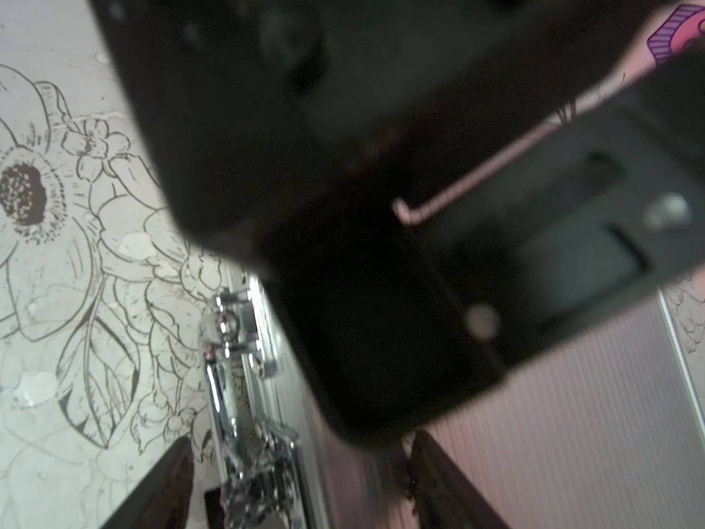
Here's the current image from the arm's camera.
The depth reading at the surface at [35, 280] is 10.5 centimetres.
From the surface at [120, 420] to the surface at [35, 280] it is 5.7 centimetres.
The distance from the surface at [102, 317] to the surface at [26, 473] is 5.2 centimetres.
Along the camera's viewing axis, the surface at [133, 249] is 12.4 centimetres out.
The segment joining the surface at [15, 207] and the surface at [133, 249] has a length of 4.2 centimetres.
